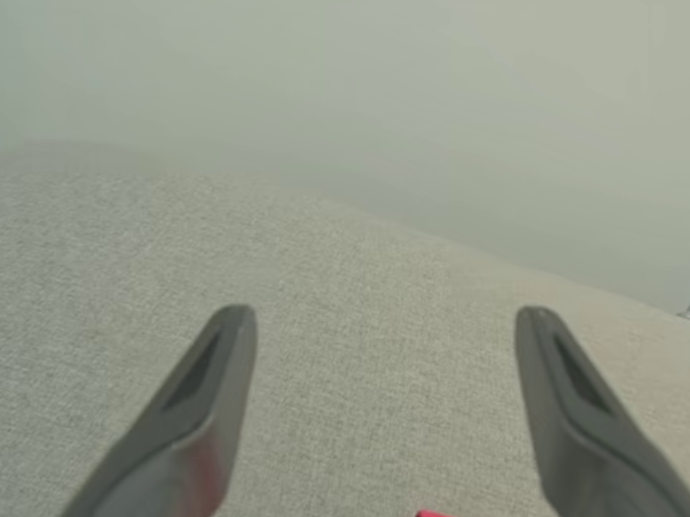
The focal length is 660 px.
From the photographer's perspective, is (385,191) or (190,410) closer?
(190,410)

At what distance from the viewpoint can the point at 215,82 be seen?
0.754 m

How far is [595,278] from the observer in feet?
2.507

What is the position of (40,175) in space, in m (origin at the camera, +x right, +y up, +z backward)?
(-0.191, 0.052, -0.418)

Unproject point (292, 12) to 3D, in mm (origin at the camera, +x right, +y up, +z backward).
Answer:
(-55, 259, -702)

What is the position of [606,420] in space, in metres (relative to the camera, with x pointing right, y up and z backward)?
(0.032, -0.020, -0.079)

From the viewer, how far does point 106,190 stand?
0.411 m

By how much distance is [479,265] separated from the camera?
0.438 meters

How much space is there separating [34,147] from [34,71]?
1.244 feet

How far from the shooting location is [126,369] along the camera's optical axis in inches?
10.83

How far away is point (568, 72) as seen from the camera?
67.3cm

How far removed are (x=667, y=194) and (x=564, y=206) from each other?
0.358ft

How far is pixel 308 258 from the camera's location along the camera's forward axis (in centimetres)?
38.8

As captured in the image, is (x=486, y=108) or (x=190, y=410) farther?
(x=486, y=108)

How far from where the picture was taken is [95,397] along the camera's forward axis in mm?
258

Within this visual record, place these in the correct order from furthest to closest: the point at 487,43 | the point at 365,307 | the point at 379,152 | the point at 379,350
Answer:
the point at 379,152 > the point at 487,43 > the point at 365,307 > the point at 379,350

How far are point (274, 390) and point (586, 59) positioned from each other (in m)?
0.538

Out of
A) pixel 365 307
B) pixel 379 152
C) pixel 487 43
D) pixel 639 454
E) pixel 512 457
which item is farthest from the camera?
pixel 379 152

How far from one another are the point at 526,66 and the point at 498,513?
53.8 cm

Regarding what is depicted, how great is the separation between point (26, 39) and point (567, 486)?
85.1cm

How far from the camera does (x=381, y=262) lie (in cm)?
40.4

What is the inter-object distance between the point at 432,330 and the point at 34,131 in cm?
67.7

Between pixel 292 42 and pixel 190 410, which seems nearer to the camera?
pixel 190 410
